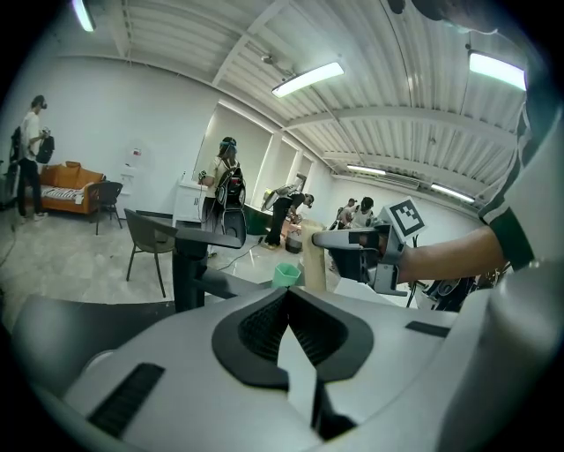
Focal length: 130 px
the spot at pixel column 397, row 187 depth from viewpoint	3.44 m
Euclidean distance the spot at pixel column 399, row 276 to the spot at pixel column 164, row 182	3.07 m
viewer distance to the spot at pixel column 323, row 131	2.86 m
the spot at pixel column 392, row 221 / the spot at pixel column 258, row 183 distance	3.46 m
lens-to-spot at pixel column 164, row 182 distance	1.91 m
